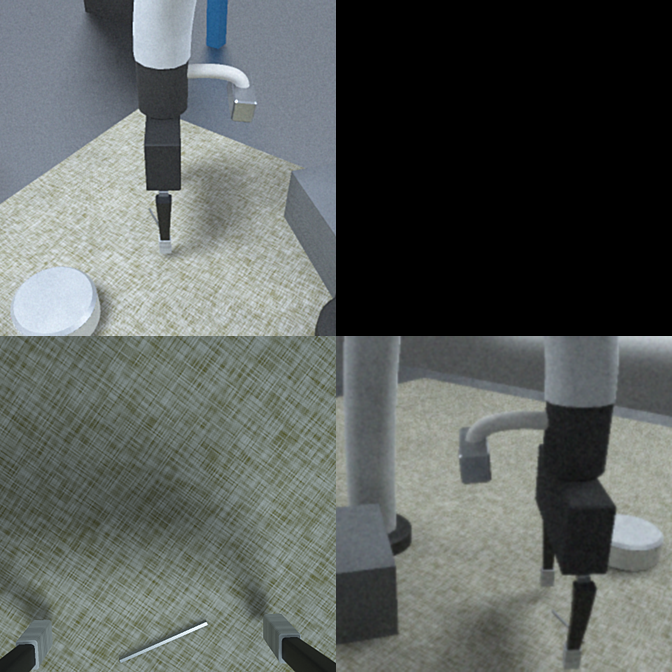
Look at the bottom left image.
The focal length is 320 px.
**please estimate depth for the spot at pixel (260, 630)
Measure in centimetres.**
17 cm

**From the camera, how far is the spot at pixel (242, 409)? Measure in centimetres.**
16 cm

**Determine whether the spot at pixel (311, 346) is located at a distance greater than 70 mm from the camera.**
yes

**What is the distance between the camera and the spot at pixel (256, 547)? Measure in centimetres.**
17 cm

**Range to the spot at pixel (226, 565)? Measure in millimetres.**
169 mm

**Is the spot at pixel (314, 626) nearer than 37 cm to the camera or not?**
yes

